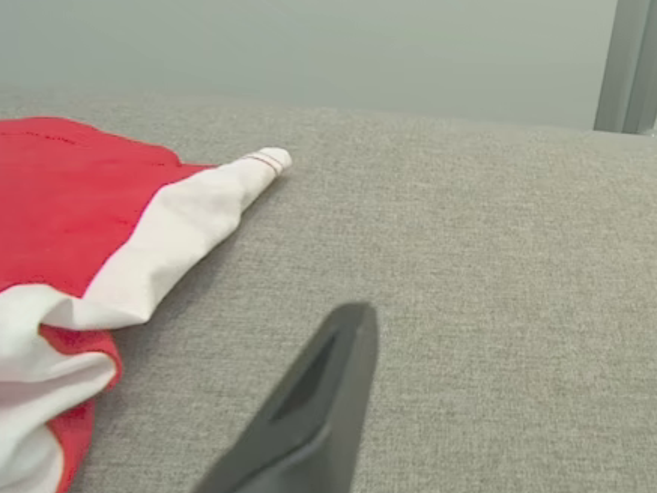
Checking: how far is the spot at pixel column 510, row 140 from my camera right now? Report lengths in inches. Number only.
15
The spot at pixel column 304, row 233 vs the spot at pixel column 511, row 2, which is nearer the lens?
spot at pixel column 304, row 233
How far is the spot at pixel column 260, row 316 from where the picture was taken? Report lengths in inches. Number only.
11
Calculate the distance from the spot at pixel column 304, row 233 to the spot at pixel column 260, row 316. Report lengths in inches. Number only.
2
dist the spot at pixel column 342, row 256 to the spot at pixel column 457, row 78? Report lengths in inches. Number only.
19
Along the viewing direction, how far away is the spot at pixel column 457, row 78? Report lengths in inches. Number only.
28
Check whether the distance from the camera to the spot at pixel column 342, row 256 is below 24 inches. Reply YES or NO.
YES
